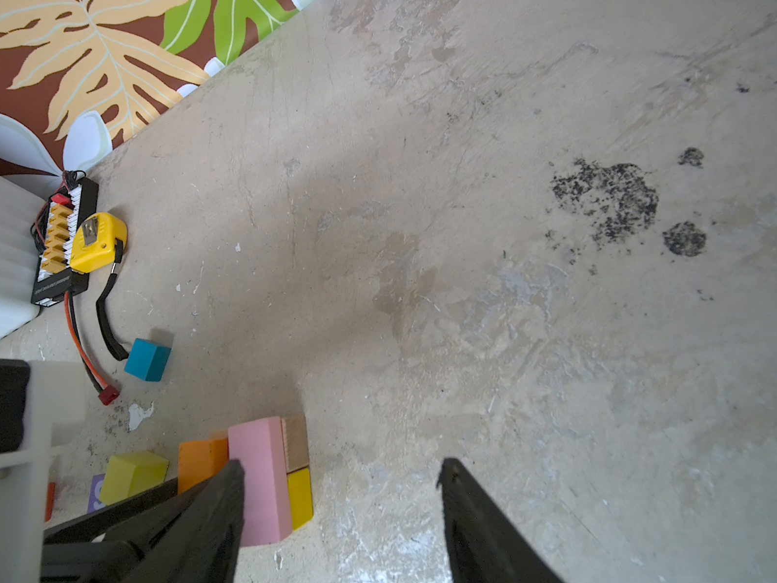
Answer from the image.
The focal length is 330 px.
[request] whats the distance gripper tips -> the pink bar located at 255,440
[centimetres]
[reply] 11.6 centimeters.
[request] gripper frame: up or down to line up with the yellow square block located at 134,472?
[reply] Down.
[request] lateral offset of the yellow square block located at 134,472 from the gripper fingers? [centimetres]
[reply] 14.7 centimeters left.
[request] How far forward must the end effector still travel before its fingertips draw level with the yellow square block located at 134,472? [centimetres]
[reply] 9.8 centimeters.
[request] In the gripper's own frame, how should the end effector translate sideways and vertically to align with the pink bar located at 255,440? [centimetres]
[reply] 4.8 centimeters left / 7.3 centimeters down.
